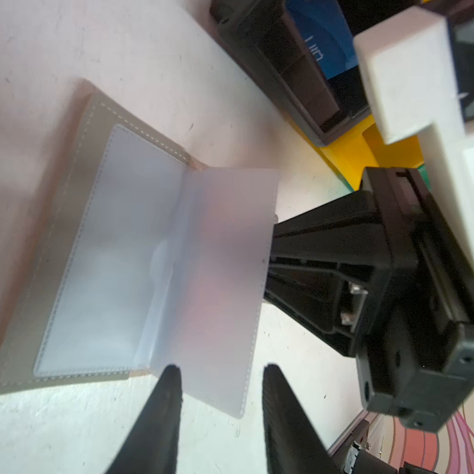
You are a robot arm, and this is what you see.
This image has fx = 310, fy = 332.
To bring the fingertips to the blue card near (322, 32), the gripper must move six centimetres to the right, nine centimetres up and fourteen centimetres forward.
